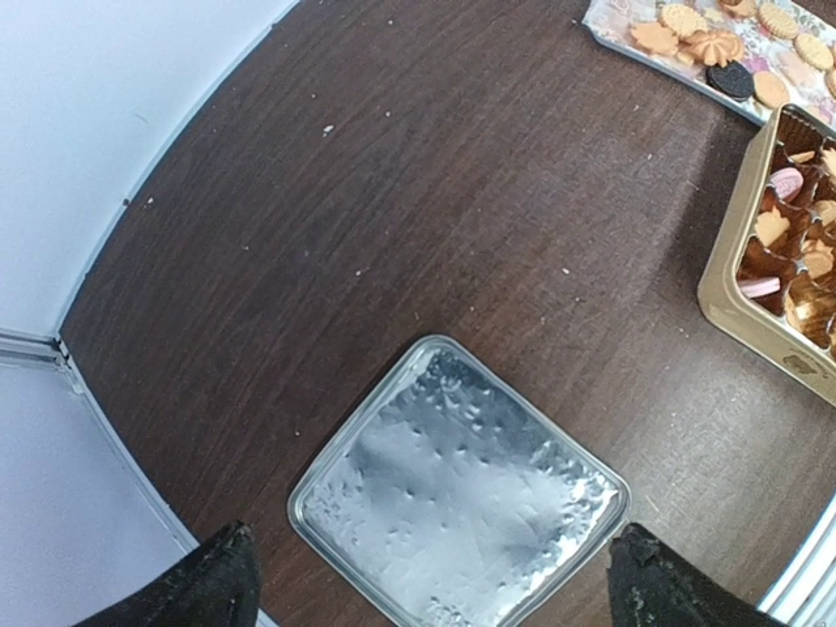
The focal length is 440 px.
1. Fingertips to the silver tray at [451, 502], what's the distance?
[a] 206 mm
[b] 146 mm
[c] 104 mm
a
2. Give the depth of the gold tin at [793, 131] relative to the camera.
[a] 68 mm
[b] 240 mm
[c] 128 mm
b
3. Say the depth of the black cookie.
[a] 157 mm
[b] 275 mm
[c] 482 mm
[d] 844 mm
b
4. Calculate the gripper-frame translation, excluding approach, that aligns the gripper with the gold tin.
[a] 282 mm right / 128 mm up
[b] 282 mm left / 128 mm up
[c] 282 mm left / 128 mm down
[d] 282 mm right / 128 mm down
a
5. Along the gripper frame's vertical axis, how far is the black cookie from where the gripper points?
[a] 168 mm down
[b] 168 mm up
b
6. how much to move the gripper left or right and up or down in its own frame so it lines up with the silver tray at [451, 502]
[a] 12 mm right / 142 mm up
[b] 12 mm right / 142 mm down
b
